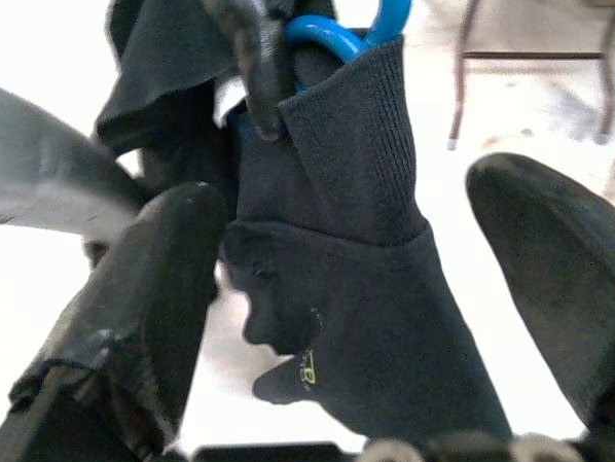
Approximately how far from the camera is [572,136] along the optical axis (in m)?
0.949

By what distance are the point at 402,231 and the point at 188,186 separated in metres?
0.072

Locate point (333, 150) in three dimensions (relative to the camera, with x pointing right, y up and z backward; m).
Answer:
(0.008, 0.024, -0.125)

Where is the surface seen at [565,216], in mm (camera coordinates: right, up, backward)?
(44, 2, -69)

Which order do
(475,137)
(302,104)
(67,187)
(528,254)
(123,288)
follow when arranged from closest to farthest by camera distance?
(123,288) → (528,254) → (302,104) → (67,187) → (475,137)

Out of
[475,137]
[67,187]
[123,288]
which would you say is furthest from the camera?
[475,137]

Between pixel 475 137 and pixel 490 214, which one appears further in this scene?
pixel 475 137

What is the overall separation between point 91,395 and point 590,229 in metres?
0.081

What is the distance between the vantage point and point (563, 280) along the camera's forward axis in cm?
7.1

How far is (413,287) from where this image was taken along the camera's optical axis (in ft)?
0.446

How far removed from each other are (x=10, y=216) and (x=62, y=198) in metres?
0.036

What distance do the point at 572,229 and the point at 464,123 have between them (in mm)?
955

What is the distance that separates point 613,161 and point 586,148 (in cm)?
6.6

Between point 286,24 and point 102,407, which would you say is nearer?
point 102,407

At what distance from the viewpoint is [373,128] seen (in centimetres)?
11.3

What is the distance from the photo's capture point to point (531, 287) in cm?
8.2

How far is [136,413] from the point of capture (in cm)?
6.4

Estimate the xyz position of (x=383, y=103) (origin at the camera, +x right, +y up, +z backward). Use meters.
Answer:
(0.020, 0.034, -0.108)

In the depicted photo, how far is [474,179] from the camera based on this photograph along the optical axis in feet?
0.329

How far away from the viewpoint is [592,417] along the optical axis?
0.210ft

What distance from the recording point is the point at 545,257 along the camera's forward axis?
0.075 m

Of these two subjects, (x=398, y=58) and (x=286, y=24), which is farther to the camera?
(x=286, y=24)
